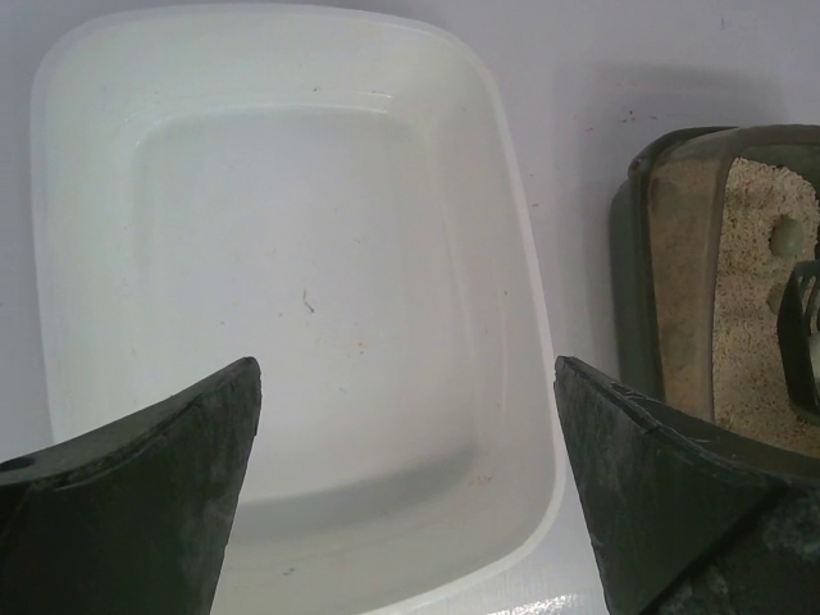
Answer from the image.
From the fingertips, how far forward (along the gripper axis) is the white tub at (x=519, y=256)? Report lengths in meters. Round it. 0.15
